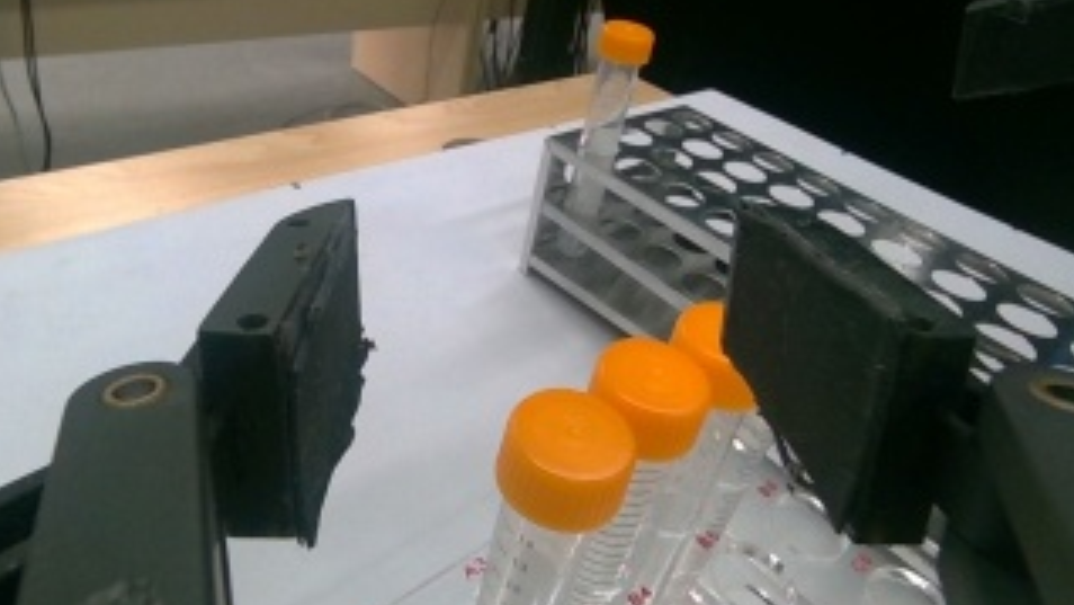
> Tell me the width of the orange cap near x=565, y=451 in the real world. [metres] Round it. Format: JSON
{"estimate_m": 0.02}
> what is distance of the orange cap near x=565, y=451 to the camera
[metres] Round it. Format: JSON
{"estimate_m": 0.11}
